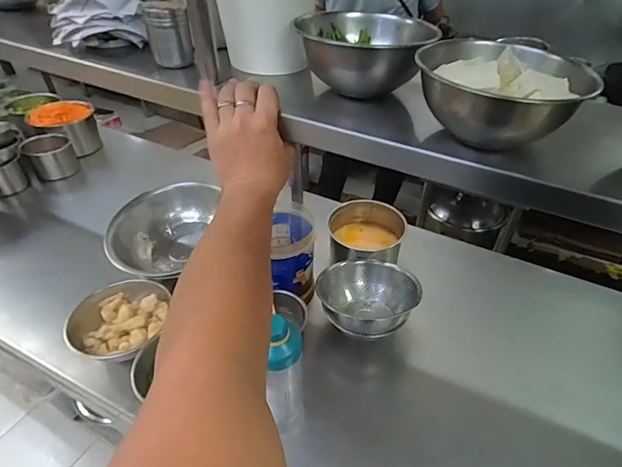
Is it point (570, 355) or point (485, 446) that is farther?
point (570, 355)

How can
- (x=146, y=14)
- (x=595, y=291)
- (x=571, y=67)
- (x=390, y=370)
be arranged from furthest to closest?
1. (x=595, y=291)
2. (x=390, y=370)
3. (x=146, y=14)
4. (x=571, y=67)

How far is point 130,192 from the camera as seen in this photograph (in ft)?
4.867

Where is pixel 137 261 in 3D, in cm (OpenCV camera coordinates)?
(-35.3, 5.9, 85.1)

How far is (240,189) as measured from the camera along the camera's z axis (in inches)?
16.02

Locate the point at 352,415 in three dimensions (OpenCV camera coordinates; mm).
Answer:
(75, 325, 696)

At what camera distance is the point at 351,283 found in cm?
77.5

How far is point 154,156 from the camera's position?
1.490 m

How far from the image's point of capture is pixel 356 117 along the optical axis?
50.4cm

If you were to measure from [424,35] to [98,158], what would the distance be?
4.180ft

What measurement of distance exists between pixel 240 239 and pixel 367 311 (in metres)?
0.486

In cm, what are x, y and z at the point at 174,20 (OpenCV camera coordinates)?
(-16.9, -26.8, 51.5)

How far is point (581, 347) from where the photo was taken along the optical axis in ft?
2.829

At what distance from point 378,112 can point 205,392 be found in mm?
396

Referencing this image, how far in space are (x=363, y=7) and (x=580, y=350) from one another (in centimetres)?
134.6

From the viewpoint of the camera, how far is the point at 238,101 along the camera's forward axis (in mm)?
448

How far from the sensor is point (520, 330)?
36.83 inches

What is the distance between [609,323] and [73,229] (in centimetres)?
132.8

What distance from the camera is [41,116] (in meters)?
1.241

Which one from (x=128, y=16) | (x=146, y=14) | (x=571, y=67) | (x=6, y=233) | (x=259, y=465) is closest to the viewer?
(x=259, y=465)

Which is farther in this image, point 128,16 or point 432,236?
point 432,236

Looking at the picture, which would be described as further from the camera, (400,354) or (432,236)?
(432,236)

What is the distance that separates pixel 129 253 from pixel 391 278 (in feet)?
1.744
